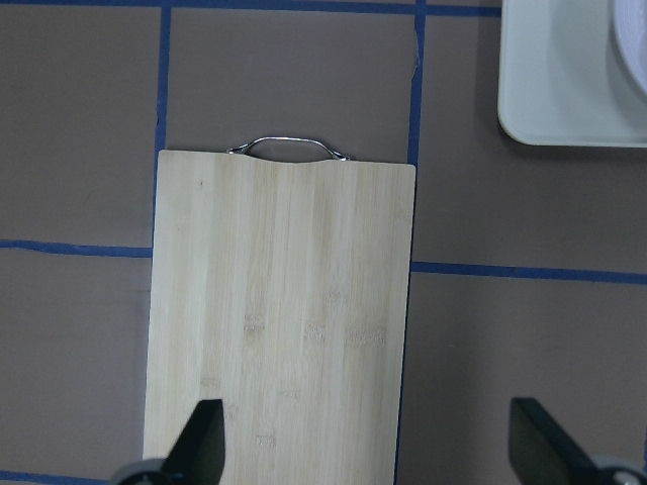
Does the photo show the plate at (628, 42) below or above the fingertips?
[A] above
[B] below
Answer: A
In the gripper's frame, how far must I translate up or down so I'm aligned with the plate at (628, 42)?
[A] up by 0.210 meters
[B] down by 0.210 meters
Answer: A
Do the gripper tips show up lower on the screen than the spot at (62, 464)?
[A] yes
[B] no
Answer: B
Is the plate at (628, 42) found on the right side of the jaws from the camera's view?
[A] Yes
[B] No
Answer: A
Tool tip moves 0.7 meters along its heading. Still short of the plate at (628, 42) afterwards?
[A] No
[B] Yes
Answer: A
